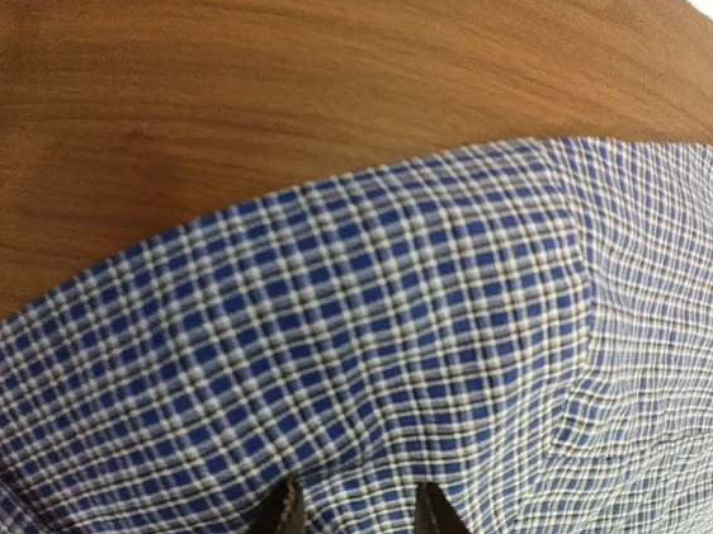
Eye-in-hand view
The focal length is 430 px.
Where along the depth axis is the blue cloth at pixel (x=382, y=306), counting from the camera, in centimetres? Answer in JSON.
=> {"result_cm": 9.6}
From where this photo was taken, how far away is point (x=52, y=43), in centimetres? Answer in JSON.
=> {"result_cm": 8.4}
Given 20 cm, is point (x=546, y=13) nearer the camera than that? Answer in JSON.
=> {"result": true}
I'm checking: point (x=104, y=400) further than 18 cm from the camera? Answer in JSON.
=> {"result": false}
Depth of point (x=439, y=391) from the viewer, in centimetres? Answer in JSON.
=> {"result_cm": 9.6}
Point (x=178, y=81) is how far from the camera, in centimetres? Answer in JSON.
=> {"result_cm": 9.3}
